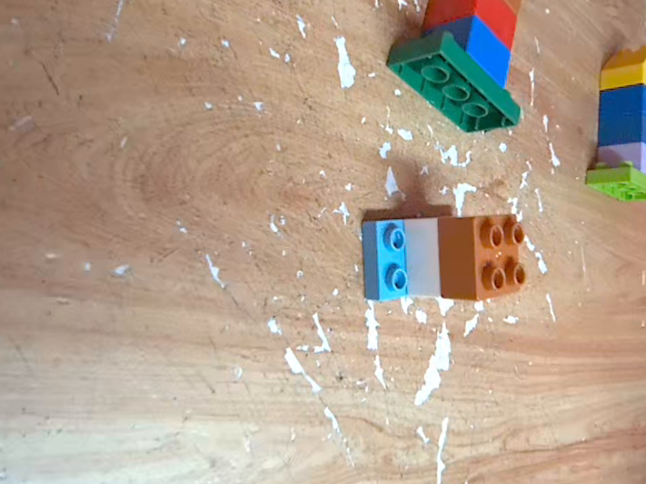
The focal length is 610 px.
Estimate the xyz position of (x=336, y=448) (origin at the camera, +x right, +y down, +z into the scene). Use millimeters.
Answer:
(7, 78, 252)

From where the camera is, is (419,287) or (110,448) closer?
(110,448)

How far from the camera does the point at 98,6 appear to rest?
0.191m

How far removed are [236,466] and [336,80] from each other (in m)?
0.144

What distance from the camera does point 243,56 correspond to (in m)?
0.223

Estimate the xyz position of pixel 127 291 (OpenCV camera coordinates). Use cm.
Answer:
(-5.8, 1.4, 19.7)

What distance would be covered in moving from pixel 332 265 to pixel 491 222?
66 mm

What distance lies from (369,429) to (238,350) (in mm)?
76

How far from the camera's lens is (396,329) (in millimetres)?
274

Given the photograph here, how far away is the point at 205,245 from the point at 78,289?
0.042 m

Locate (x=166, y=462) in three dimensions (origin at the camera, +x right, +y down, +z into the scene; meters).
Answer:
(-0.049, 0.066, 0.206)

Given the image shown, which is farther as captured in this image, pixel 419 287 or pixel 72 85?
pixel 419 287

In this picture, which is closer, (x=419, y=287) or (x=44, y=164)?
(x=44, y=164)

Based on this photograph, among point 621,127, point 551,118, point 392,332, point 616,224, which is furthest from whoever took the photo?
point 616,224

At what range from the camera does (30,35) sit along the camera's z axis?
0.180 m

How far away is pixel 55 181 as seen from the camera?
18.4cm

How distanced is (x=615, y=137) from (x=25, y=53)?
1.168 feet

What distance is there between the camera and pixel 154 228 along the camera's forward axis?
0.665 feet

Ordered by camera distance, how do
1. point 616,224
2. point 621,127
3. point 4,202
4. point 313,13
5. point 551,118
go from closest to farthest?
point 4,202
point 313,13
point 551,118
point 621,127
point 616,224

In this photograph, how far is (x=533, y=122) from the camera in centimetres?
35.0

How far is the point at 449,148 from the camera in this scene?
0.978 ft

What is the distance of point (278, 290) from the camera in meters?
0.233

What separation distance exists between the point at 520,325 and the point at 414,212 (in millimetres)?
108
